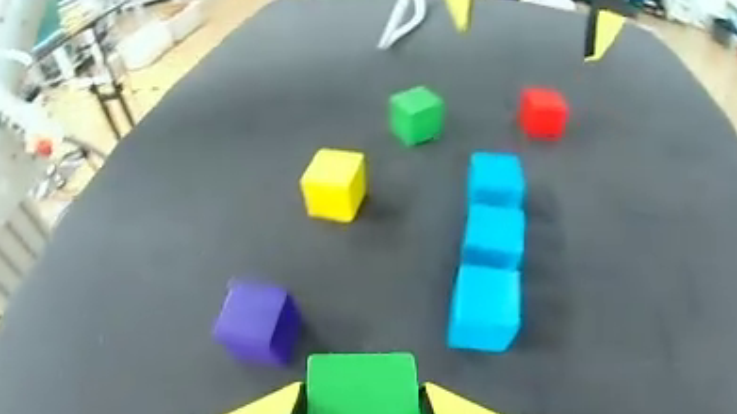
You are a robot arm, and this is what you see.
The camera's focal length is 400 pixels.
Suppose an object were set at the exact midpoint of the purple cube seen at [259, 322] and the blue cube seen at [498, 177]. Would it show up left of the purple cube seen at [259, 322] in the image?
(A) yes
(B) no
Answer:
(B) no
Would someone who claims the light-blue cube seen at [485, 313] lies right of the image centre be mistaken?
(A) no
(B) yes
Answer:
(A) no
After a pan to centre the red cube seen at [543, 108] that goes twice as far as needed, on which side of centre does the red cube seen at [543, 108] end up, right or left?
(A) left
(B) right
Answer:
(A) left
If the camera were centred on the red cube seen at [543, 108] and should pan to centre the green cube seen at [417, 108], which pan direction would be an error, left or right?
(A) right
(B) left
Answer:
(A) right
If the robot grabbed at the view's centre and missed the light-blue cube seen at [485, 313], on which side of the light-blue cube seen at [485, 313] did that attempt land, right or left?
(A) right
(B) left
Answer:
(B) left
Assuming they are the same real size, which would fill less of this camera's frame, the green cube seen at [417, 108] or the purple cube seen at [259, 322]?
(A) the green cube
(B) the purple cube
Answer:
(A) the green cube
